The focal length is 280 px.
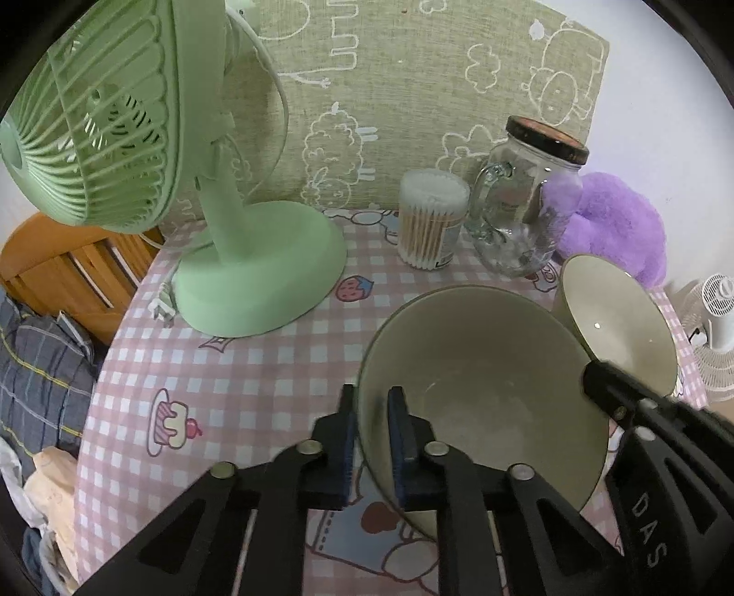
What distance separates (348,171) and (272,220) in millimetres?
98

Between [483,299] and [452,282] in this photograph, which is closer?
[483,299]

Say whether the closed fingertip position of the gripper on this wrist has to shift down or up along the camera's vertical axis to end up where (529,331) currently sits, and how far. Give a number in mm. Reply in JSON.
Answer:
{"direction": "up", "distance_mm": 29}

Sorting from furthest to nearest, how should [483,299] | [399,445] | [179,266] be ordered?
[179,266] > [483,299] > [399,445]

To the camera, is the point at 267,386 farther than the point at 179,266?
No

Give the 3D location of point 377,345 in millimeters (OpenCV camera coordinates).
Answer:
(3, 11, 119)

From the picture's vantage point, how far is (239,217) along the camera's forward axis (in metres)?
0.205

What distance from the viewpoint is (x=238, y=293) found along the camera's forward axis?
0.679 feet

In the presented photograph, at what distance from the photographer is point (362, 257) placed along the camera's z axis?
0.256 meters

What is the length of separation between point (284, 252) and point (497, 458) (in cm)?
22.0

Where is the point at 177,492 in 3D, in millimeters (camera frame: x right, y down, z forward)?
(-130, 116, 130)

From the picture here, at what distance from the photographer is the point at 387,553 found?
12.0cm

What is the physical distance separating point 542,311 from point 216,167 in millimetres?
225

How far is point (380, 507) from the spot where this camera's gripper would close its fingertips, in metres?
0.074

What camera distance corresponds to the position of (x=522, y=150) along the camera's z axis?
0.159 m

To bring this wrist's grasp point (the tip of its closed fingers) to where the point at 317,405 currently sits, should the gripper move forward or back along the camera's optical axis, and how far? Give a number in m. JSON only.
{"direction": "forward", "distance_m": 0.045}

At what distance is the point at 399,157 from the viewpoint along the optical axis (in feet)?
0.855

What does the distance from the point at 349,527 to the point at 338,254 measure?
0.697ft

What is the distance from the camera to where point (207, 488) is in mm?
55

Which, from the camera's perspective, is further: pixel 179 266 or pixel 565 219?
pixel 179 266

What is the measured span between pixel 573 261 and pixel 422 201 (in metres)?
0.123

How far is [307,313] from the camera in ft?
0.716

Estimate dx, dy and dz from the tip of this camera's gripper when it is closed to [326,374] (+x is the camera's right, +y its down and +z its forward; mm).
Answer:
(-29, 2, 58)

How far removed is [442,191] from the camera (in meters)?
0.199

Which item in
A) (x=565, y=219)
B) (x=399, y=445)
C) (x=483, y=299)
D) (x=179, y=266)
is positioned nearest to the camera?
(x=399, y=445)

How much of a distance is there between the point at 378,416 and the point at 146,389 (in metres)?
0.196

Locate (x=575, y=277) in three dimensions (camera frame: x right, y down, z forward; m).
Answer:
(0.149, -0.031, 0.164)
